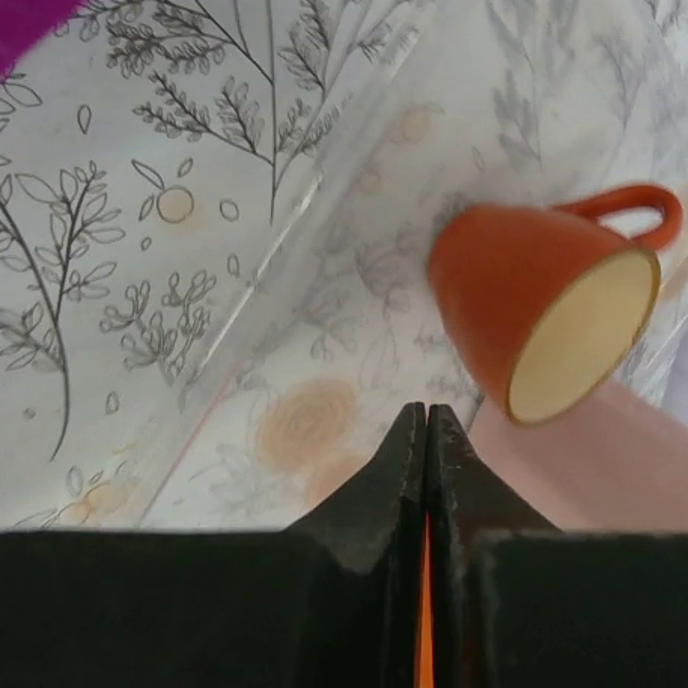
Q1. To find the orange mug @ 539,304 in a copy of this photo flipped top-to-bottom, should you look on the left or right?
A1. Right.

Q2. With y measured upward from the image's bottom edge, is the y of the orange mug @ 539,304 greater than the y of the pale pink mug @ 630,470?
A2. Yes.

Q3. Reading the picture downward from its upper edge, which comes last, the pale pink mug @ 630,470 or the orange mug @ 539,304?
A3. The pale pink mug.

